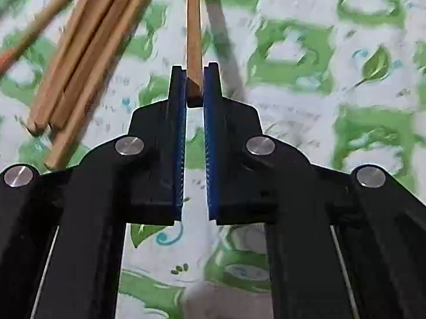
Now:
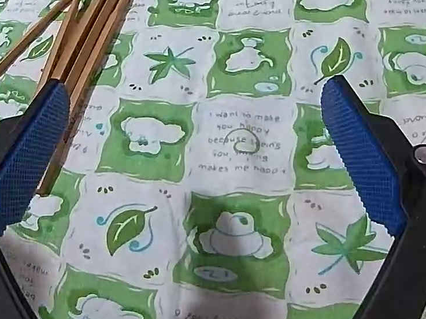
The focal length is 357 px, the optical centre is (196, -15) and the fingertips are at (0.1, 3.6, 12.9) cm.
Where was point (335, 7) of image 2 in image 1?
[376, 12]
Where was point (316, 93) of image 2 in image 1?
[356, 96]
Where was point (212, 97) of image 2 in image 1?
[252, 86]
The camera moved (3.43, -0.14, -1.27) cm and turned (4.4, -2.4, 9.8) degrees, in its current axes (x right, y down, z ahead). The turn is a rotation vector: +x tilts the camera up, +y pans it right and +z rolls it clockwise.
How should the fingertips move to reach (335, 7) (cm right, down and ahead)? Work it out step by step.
Match in image 1: (376, 12)
Lens distortion: too large to triangulate
Estimated depth ≈ 19.8 cm
Right of the camera ≈ 8.2 cm
Down from the camera ≈ 1.3 cm
From the fingertips = (right, down, depth) - fingertips = (8.2, 1.3, 19.8) - (0.1, 3.6, 12.9) = (8.1, -2.3, 6.9) cm
If I closed now, would that point be between the fingertips? no
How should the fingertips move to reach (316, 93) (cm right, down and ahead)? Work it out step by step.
Match in image 1: (356, 96)
Lens distortion: too large to triangulate
Estimated depth ≈ 15.8 cm
Right of the camera ≈ 5.7 cm
Down from the camera ≈ 5.2 cm
From the fingertips = (right, down, depth) - fingertips = (5.7, 5.2, 15.8) - (0.1, 3.6, 12.9) = (5.6, 1.6, 2.9) cm
If I closed now, would that point be between the fingertips? no
